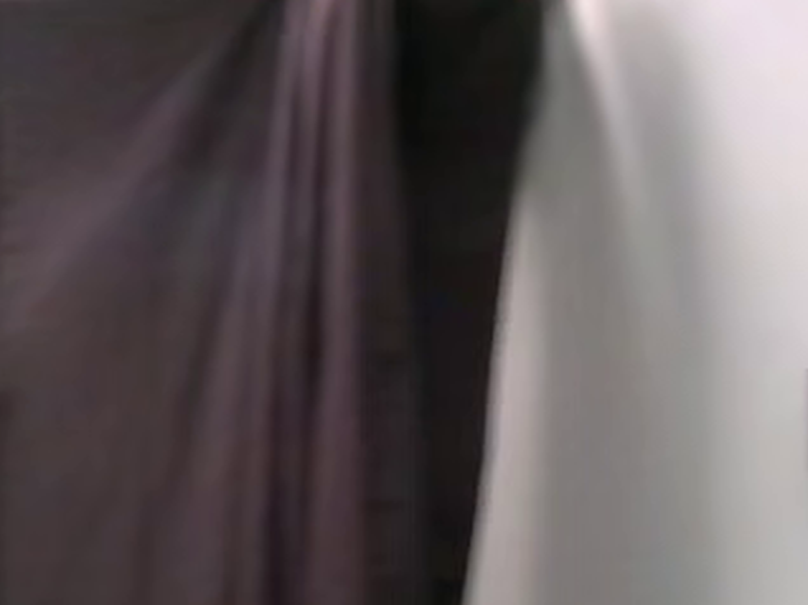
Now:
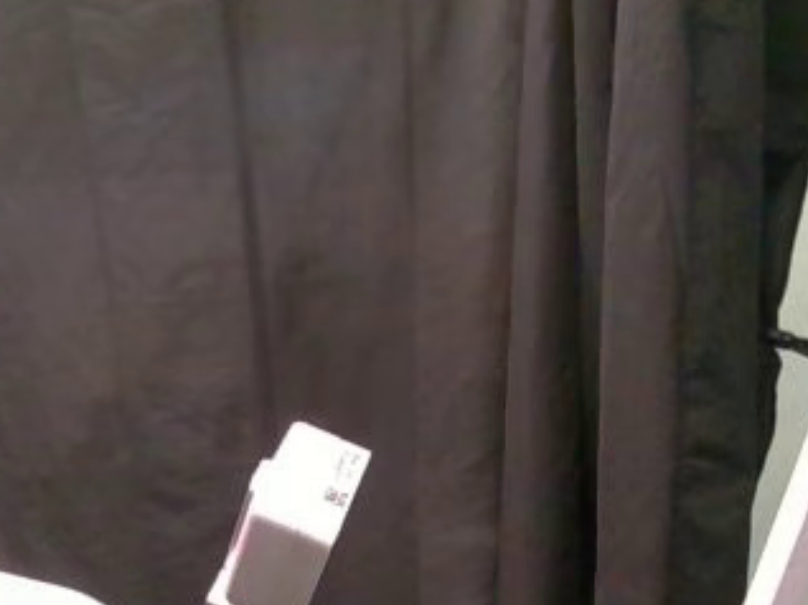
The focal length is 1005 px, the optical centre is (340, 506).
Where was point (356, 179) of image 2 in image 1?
[96, 578]
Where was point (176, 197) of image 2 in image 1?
out of view
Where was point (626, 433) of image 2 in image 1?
out of view
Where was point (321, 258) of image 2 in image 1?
out of view
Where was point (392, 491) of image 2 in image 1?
out of view
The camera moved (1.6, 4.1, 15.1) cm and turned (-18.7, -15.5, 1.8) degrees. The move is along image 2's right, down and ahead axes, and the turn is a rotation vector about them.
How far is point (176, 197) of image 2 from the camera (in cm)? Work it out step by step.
Match in image 1: out of view, so can't triangulate
Depth ≈ 113.6 cm
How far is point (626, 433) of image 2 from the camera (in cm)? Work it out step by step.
Match in image 1: out of view, so can't triangulate
Depth ≈ 84.3 cm
